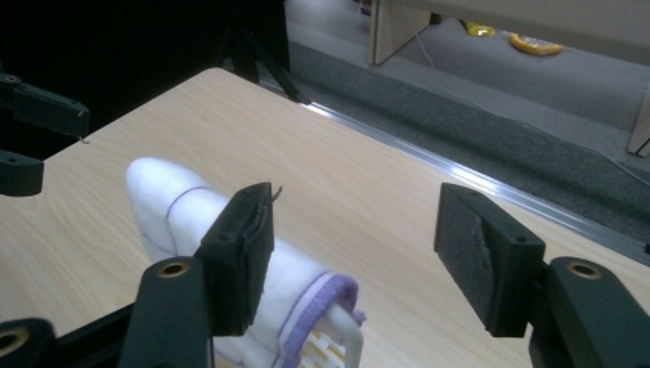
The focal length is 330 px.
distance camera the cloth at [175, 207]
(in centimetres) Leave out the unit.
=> 16.1
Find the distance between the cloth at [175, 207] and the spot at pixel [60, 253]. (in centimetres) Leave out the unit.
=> 32.2
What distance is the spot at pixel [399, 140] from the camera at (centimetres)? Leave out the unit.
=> 135.4
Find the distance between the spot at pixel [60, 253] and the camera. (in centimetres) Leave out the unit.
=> 37.7
